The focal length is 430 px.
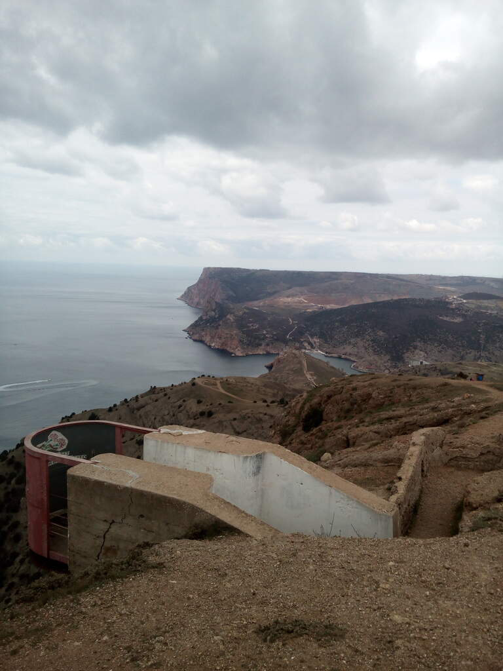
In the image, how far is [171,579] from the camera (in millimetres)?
5988

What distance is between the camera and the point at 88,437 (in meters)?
12.9

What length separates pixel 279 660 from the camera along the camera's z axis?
13.6 feet

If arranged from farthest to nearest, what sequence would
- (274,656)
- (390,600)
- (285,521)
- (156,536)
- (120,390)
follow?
(120,390), (285,521), (156,536), (390,600), (274,656)

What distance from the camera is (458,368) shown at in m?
43.9

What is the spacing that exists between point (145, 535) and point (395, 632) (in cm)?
514

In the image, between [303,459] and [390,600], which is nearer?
[390,600]

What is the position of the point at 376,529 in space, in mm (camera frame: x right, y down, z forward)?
(2418, 3751, 8305)

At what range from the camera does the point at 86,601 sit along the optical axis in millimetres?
5668

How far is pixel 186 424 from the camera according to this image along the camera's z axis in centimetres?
4378

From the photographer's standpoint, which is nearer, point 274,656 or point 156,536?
point 274,656

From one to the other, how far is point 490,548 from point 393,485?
10.6 ft

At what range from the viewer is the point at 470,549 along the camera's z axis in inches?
250

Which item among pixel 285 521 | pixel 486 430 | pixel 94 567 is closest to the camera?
pixel 94 567

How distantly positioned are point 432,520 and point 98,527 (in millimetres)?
7087

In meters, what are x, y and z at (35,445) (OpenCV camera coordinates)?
(-5.83, 2.95, 11.54)

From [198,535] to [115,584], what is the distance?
1.85m

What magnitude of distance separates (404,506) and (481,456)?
3994 millimetres

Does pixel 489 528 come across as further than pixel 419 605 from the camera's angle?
Yes

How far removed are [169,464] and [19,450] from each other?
29.7 meters

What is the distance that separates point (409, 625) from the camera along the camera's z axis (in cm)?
454

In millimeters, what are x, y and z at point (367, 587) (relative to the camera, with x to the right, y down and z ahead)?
(1474, 3212, 5465)

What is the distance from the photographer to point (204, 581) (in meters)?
5.88
